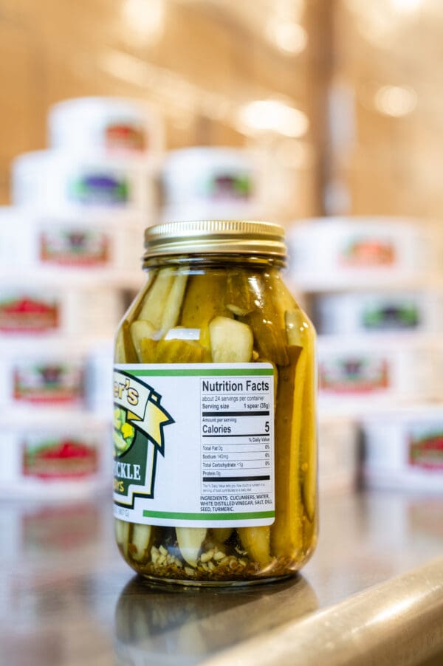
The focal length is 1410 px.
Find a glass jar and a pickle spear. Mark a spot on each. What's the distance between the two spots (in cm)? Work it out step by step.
Glass jar: at (214, 410), depth ~ 65.7 cm
Pickle spear: at (289, 456), depth ~ 68.0 cm
Difference in the image plane ~ 4.3 cm
Depth difference = 68.0 - 65.7 = 2.3 cm
Distance = sqrt(difference in the image plane**2 + depth difference**2) = sqrt(4.3**2 + 2.3**2) = 4.9 cm
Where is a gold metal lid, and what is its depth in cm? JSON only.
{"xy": [215, 238], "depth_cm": 67.5}
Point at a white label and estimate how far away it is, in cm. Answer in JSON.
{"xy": [195, 444], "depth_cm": 65.8}
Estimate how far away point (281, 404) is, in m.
0.68
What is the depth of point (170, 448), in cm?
66.1
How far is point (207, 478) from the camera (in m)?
0.66
